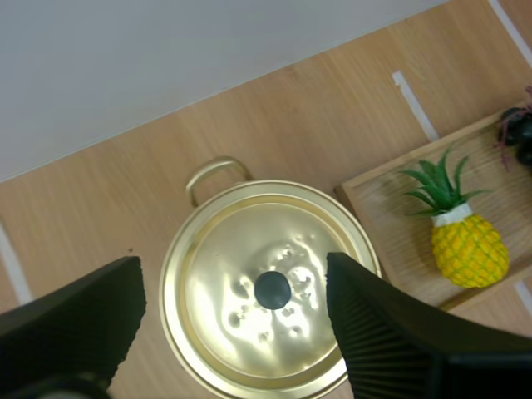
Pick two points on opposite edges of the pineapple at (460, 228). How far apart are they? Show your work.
Real span ≈ 11.9 cm
Endpoints: (432, 163), (485, 286)
Apparent span = √((485 − 432)² + (286 − 163)²) = 134 px
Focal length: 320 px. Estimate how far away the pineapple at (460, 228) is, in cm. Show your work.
Distance = focal length × real span / apparent span = 320 × 11.9 / 134 = 28.4 cm
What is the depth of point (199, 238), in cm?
25.7
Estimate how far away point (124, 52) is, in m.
0.234
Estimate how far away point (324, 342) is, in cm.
24.9
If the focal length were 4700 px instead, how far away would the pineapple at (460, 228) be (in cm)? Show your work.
Distance = focal length × real span / apparent span = 4700 × 11.9 / 134 = 417.4 cm
